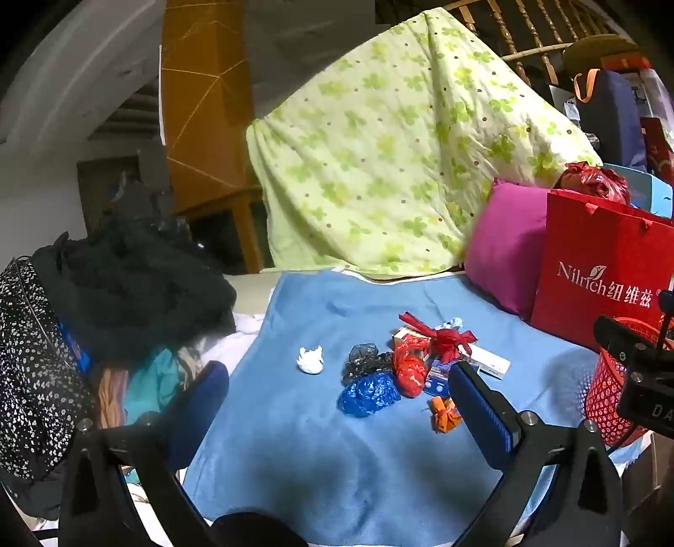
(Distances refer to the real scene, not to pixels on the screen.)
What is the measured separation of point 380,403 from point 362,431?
0.057 metres

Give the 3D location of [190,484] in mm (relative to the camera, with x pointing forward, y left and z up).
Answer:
(292, 251, -335)

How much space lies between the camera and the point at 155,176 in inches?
124.10

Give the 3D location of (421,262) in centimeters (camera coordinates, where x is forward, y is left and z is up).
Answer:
(100.1, -34.1, 10.3)

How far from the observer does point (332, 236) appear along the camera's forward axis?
1054 millimetres

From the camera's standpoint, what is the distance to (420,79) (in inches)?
34.32

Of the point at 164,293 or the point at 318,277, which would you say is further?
the point at 318,277

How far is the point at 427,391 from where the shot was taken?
423mm

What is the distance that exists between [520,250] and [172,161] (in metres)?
1.439

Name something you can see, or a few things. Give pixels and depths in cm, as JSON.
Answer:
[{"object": "red bag", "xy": [410, 370], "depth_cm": 42.5}, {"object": "black bag", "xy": [363, 358], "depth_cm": 49.1}, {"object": "red ribbon", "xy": [442, 337], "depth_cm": 45.9}, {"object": "orange wrapper", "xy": [445, 415], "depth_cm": 34.8}, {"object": "blue cloth", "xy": [303, 442], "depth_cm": 37.6}, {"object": "white tissue wad", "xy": [311, 360], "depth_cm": 53.7}]

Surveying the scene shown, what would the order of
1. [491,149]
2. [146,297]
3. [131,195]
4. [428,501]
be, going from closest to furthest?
[428,501], [146,297], [491,149], [131,195]

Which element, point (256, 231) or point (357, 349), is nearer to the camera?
point (357, 349)

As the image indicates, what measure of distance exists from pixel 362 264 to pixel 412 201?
373 mm

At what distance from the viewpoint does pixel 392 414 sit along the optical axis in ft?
1.320

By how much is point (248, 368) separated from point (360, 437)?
340 mm

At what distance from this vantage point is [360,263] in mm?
1045

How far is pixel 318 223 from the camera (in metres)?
1.055

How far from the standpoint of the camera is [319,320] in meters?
0.758
